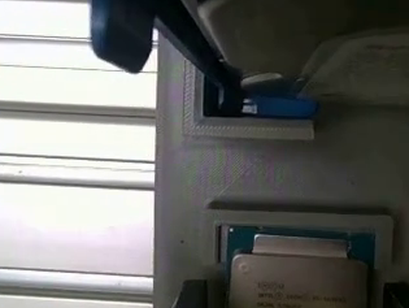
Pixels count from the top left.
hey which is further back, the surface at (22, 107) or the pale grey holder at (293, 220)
The surface at (22, 107)
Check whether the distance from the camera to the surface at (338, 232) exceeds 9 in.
Nope
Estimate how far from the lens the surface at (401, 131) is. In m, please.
0.157 m
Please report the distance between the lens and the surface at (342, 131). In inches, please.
6.3 in
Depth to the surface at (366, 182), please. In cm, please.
15.9 cm
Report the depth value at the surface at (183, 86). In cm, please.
16.5 cm
